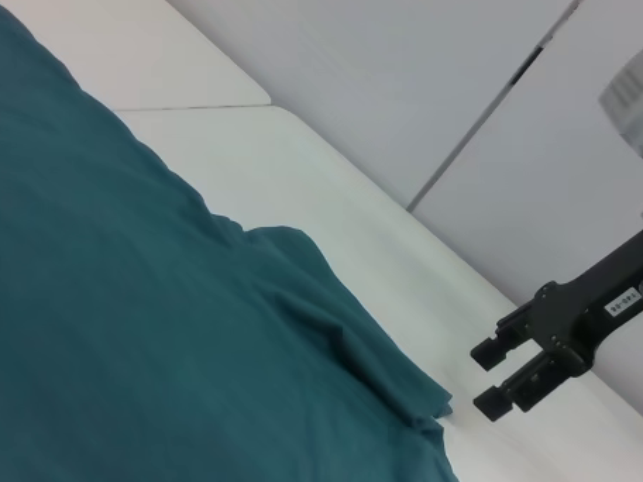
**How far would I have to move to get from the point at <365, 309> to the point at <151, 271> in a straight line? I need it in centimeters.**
16.8 centimeters.

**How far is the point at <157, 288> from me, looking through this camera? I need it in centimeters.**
49.0 centimeters.

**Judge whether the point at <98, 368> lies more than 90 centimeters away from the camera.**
No.

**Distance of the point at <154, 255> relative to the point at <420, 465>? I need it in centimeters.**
20.1 centimeters.

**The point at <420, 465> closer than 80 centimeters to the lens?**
Yes.

